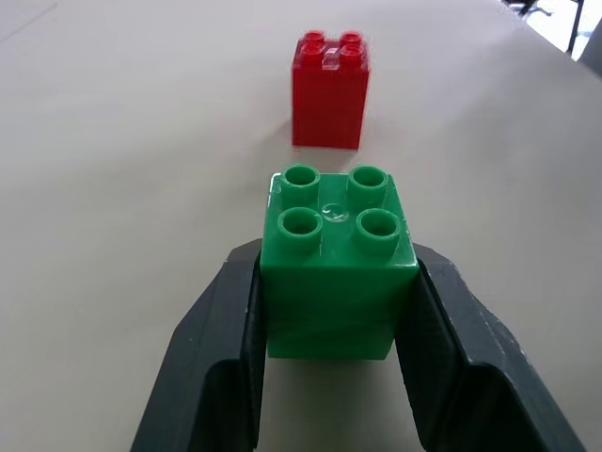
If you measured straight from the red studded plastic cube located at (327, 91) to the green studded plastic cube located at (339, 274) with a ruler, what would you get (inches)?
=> 4.3
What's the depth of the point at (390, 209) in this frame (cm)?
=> 8.7
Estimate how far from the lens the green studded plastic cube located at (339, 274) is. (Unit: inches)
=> 3.0
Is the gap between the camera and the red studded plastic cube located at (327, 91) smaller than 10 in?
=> Yep.
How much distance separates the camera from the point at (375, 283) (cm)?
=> 7.7
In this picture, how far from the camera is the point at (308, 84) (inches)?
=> 6.2
